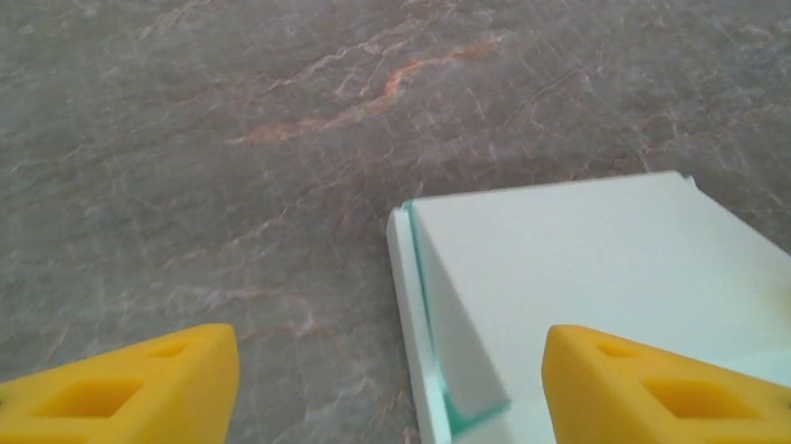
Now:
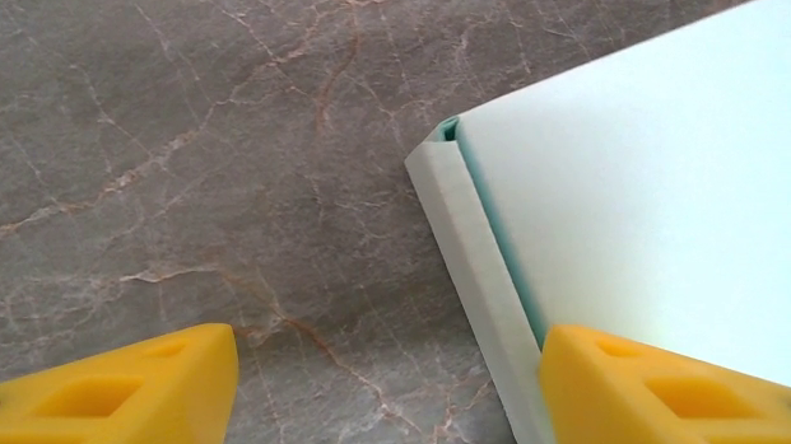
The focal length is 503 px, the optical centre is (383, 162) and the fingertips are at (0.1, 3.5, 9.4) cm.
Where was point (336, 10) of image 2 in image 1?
[355, 163]
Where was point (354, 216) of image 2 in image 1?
[356, 271]
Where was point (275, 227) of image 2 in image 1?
[314, 273]
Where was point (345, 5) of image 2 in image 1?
[360, 161]
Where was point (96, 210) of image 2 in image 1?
[220, 255]
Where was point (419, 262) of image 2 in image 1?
[389, 300]
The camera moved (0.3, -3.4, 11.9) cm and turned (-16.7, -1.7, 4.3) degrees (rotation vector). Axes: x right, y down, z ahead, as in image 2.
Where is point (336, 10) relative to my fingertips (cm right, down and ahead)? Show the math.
Match in image 1: (355, 163)
Lens distortion: small
With the camera's turn undone = (355, 163) rotated by (16.7, 1.7, -4.3) degrees = (364, 14)
Parallax in x = 364 - 336 = 28 px
Pixels from centre = 364 - 383 = -19 px
Depth = (focal length × move right - pixels from centre × move ahead) / parallax = (503 × 0.3 - (-19) × 11.9) / 28 = (150.9 - (-226.1)) / 28 = 377 / 28 = 13.5 cm
Right of the camera = (x - centre x) × depth / focal length = (336 - 383) × 13.5 / 503 = -1.3 cm
Down from the camera = (y - centre y) × depth / focal length = (10 - 162) × 13.5 / 503 = -4.1 cm
Offset = (right, down, depth) - fingertips = (-1.3, -4.1, 13.5) - (0.1, 3.5, 9.4) = (-1.4, -7.6, 4.1) cm
Would the fingertips close on that exact spot? no
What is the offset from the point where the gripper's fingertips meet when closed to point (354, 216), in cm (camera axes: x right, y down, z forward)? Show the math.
Match in image 1: (356, 271)
Lens distortion: small
With the camera's turn undone = (356, 271) rotated by (16.7, 1.7, -4.3) degrees = (374, 124)
Parallax in y = 124 - 216 = -92 px
Pixels from centre = 124 - 162 = -38 px
Depth = (focal length × move down - pixels from centre × move ahead) / parallax = (503 × (-3.4) - (-38) × 11.9) / (-92) = (-1710.2 - (-452.2)) / (-92) = -1258 / (-92) = 13.7 cm
Right of the camera = (x - centre x) × depth / focal length = (354 - 383) × 13.7 / 503 = -0.8 cm
Down from the camera = (y - centre y) × depth / focal length = (216 - 162) × 13.7 / 503 = 1.5 cm
Offset = (right, down, depth) - fingertips = (-0.8, 1.5, 13.7) - (0.1, 3.5, 9.4) = (-0.9, -2.0, 4.3) cm
Would the fingertips close on that exact spot? no
